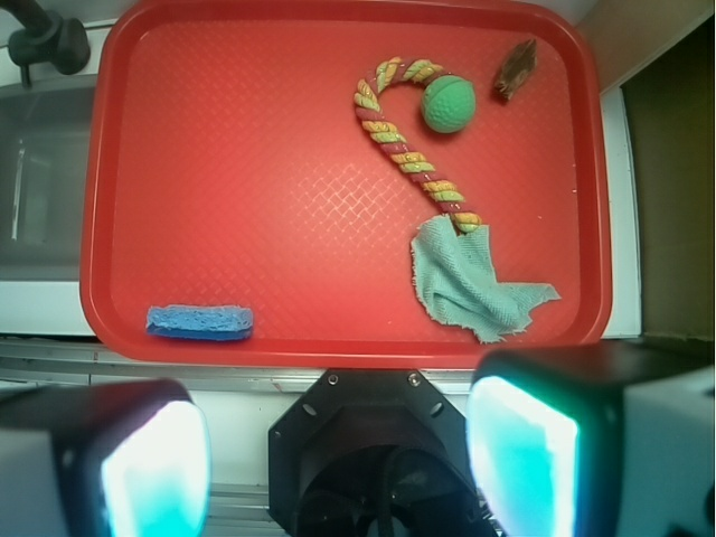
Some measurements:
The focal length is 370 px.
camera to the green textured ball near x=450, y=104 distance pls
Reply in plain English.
It's roughly 10.5 inches from the lens.
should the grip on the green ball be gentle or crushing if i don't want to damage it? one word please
gentle
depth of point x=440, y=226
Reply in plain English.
Roughly 10.5 inches from the viewpoint.
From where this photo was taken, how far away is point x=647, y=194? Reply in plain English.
Its depth is about 11.5 inches.
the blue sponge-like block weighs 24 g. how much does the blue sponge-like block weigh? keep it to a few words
24 g
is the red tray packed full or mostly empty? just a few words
mostly empty
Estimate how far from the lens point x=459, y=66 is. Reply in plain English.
12.0 inches or so.
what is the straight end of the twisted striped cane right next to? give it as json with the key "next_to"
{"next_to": "teal cloth"}
